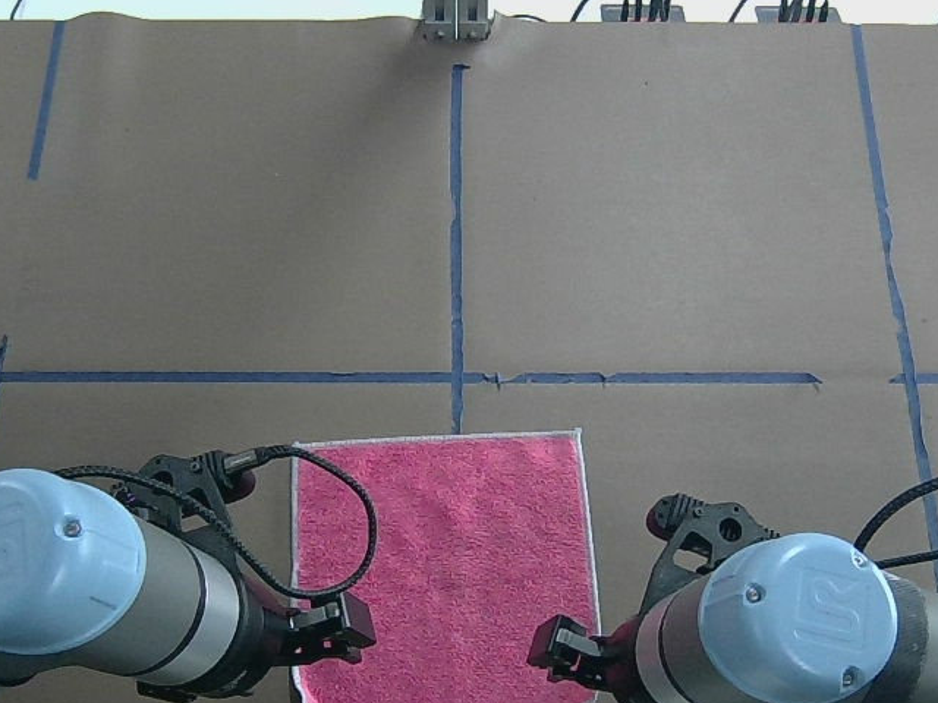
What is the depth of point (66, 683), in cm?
79.7
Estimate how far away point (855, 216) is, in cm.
96.9
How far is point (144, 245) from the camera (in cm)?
94.2
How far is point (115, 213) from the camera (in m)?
0.95
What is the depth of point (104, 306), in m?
0.92
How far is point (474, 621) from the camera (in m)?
0.81
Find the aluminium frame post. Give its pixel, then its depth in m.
(455, 8), 0.991 m
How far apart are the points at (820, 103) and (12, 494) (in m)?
0.88
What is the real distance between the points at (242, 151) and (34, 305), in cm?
24.2
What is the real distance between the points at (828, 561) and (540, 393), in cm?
46.7
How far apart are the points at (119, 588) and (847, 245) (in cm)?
76.1
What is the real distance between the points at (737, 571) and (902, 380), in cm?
51.5
